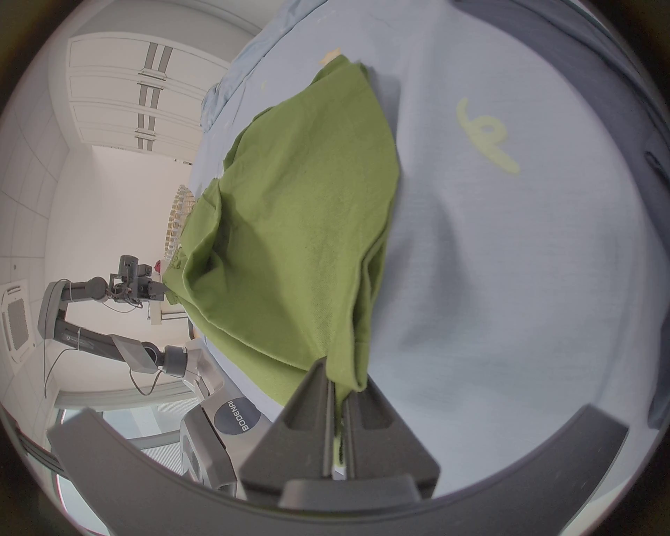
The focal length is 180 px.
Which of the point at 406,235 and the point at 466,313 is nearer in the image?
the point at 466,313

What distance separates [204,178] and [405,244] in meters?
0.66

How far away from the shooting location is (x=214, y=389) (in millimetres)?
285

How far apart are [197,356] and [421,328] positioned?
0.56 meters

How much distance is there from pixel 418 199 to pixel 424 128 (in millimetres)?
45

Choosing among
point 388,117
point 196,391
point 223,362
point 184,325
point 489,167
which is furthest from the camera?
point 184,325

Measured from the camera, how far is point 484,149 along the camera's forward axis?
62mm

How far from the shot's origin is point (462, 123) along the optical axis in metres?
0.07

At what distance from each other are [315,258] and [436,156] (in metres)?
0.09

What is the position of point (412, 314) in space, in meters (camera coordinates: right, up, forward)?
(0.039, -0.023, 0.085)

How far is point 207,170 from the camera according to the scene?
468mm

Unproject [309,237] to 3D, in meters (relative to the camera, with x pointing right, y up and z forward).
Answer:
(-0.016, 0.019, 0.110)

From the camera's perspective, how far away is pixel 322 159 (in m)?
0.10

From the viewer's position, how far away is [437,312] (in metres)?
0.08

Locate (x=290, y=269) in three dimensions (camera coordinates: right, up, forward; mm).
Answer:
(-30, -1, 121)

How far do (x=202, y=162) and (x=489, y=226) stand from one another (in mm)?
919

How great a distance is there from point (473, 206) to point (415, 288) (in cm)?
4.8

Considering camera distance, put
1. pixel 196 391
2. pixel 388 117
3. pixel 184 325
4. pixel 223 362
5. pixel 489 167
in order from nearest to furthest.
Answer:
pixel 489 167, pixel 388 117, pixel 223 362, pixel 196 391, pixel 184 325

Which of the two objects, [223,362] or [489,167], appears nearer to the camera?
[489,167]

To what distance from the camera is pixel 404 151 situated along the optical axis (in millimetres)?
89

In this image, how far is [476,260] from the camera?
68mm

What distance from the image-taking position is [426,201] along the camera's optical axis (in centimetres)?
8.2
